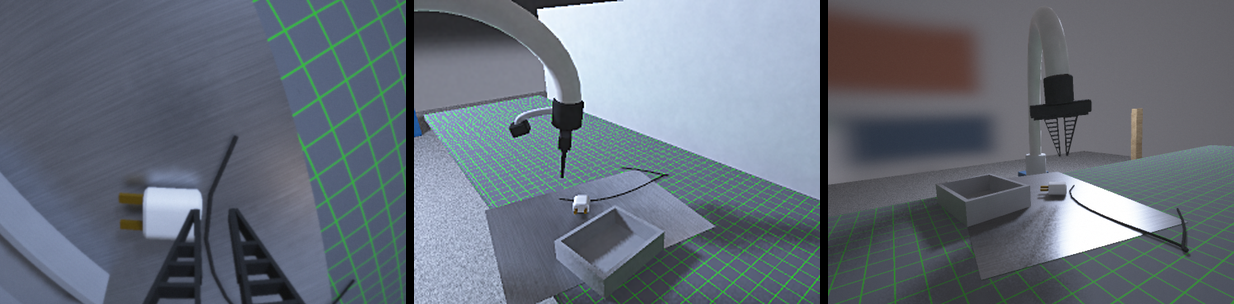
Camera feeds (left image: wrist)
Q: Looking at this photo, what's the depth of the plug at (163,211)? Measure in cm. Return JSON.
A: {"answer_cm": 18.4}
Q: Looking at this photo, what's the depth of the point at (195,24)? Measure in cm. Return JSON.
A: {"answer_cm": 17.0}
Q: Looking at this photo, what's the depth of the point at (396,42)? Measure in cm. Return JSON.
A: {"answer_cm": 18.8}
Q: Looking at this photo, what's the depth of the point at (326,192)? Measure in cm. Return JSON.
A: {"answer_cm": 22.3}
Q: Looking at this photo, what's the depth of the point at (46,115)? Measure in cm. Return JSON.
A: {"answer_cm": 17.8}
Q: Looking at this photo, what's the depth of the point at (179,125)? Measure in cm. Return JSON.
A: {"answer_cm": 19.1}
